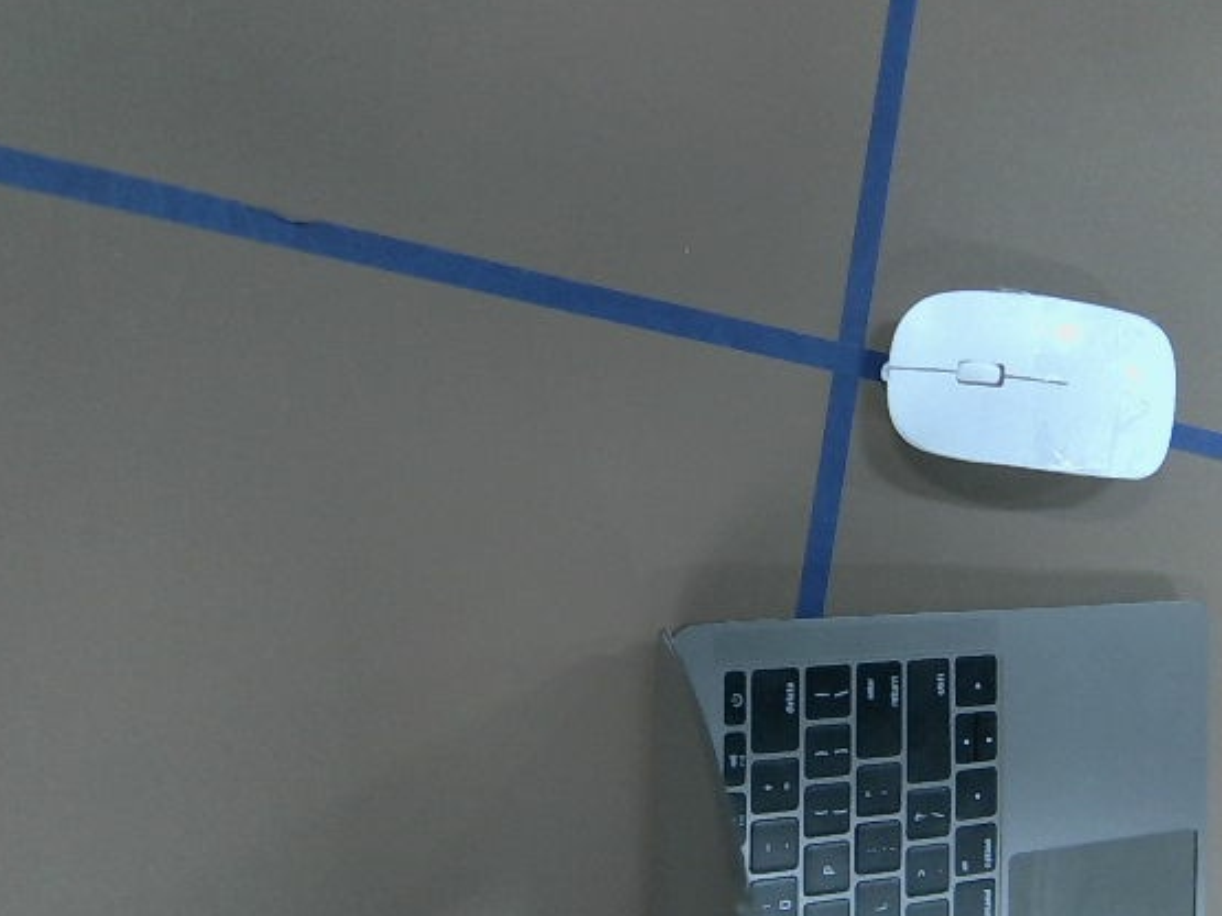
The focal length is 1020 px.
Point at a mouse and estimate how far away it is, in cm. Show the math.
Pixel: (1002, 377)
Endpoints: (1018, 465), (1040, 295)
Span in the image = √((1040 − 1018)² + (465 − 295)²) = 171 px
Actual span ≈ 5.8 cm
Depth = focal length × actual span / span in the image = 1020 × 5.8 / 171 = 34.6 cm
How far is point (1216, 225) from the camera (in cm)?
38.9
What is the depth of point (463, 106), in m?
0.309
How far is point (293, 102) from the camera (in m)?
0.295
